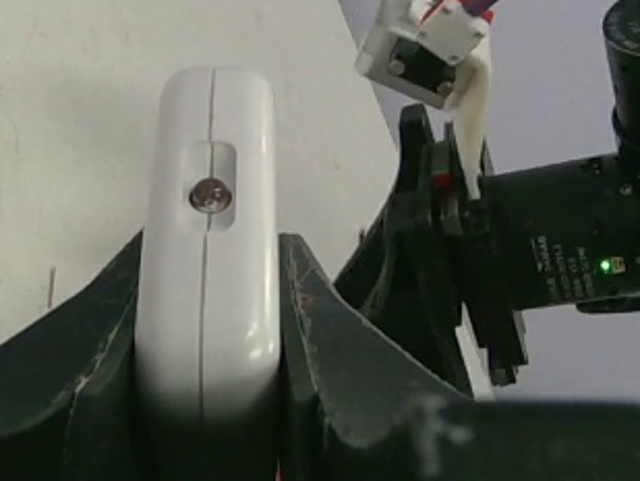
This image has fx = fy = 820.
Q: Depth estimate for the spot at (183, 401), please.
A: approx. 7.7 cm
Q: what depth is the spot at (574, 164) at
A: approx. 32.2 cm
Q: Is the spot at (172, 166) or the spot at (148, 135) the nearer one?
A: the spot at (172, 166)
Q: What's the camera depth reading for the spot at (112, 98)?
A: approx. 45.4 cm
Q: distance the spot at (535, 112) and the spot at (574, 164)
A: approx. 54.8 cm
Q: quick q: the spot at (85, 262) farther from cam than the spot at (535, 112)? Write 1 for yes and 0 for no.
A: 0
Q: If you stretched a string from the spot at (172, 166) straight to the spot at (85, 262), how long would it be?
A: approx. 29.9 cm
